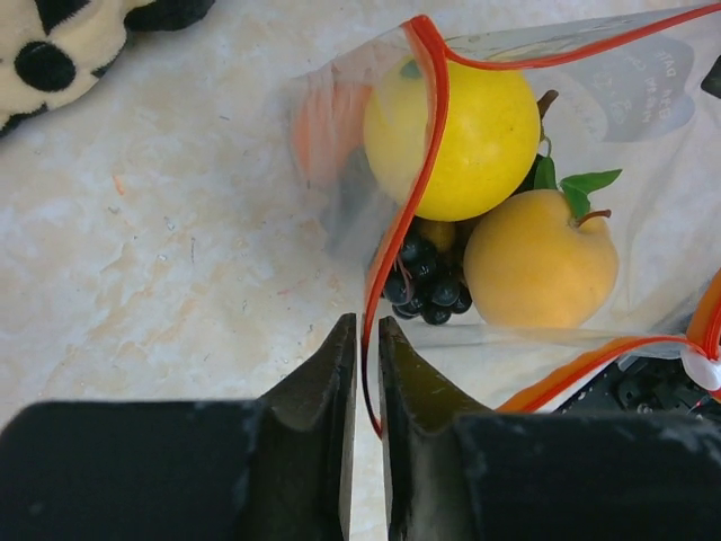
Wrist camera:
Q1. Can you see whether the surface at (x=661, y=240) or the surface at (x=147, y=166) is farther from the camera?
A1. The surface at (x=661, y=240).

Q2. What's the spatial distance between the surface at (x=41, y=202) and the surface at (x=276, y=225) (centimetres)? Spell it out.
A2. Sixteen centimetres.

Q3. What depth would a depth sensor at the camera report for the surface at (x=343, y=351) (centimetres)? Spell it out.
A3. Eleven centimetres.

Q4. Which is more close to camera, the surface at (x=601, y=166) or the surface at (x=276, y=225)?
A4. The surface at (x=276, y=225).

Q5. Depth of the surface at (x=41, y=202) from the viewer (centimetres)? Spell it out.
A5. Thirty centimetres.

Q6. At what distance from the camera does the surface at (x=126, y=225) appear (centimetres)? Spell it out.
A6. Thirty-two centimetres.

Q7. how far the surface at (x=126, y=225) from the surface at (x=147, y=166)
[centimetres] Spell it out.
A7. Five centimetres.

